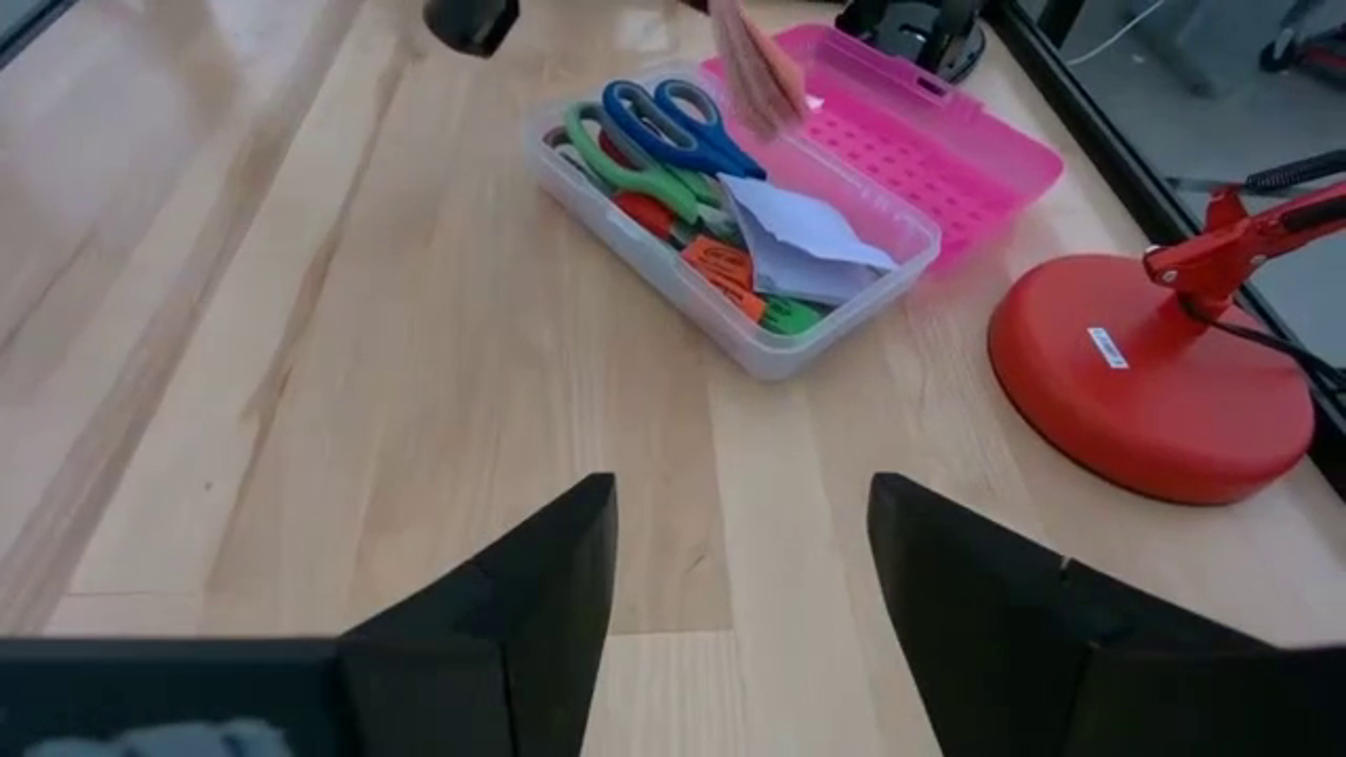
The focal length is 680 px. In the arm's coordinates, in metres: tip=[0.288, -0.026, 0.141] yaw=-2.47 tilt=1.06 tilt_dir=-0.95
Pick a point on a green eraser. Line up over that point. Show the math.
Green eraser: pixel (787, 318)
Spot straight below the gripper: (667, 732)
Offset right in the image ≈ 0.051 m
Offset up in the image ≈ 0.167 m
Image right, in the arm's axes = (cos(yaw), sin(yaw)) = (cos(-2.47), sin(-2.47)) = (-0.783, -0.622)
Image up, in the arm's axes = (-sin(yaw), cos(yaw)) = (0.622, -0.783)
Move = offset right × image right + offset up × image up = 0.051 × (-0.783, -0.622) + 0.167 × (0.622, -0.783) = (0.064, -0.162) m
New position = tip + move = (0.288, -0.026) + (0.064, -0.162) = (0.352, -0.188) m
Length of the move = √(0.064² + (-0.162)²) = 0.174 m
Lined up before the move (within 0.02 m)? 0.174 ≥ 0.02, so no
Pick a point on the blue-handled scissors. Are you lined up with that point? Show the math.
Blue-handled scissors: pixel (688, 144)
Spot straight below the gripper: (667, 732)
Offset right in the image ≈ 0.005 m
Offset up in the image ≈ 0.285 m
Image right, in the arm's axes = (cos(yaw), sin(yaw)) = (cos(-2.47), sin(-2.47)) = (-0.783, -0.622)
Image up, in the arm's axes = (-sin(yaw), cos(yaw)) = (0.622, -0.783)
Move = offset right × image right + offset up × image up = 0.005 × (-0.783, -0.622) + 0.285 × (0.622, -0.783) = (0.173, -0.226) m
New position = tip + move = (0.288, -0.026) + (0.173, -0.226) = (0.461, -0.252) m
Length of the move = √(0.173² + (-0.226)²) = 0.285 m
Lined up (within 0.02 m)? 0.285 ≥ 0.02, so no
